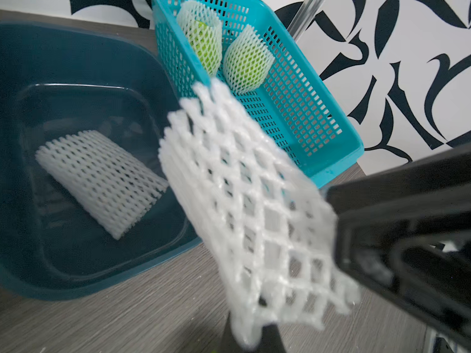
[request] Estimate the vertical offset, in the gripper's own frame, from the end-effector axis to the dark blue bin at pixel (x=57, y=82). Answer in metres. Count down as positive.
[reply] -0.074
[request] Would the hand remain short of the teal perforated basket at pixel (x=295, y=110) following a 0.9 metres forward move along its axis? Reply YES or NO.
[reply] NO
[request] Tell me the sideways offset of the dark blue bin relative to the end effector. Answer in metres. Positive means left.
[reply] +0.219
